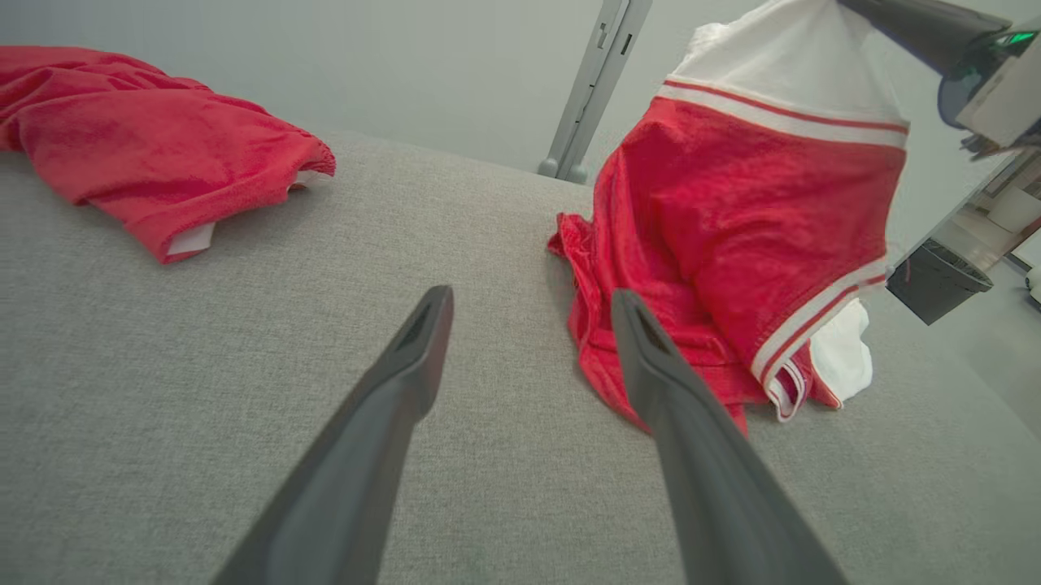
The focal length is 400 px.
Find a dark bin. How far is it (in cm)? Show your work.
Location: (945, 279)
Opposite edges: (911, 256), (959, 304)
Apparent size = √((959 − 911)² + (304 − 256)²) = 68 px
Physical size ≈ 19.3 cm
Depth = focal length × physical size / apparent size = 400 × 19.3 / 68 = 113.5 cm
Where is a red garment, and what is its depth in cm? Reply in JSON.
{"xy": [153, 149], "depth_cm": 21.6}
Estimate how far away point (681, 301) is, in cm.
30.3
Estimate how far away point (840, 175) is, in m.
0.24
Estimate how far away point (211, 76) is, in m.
0.66
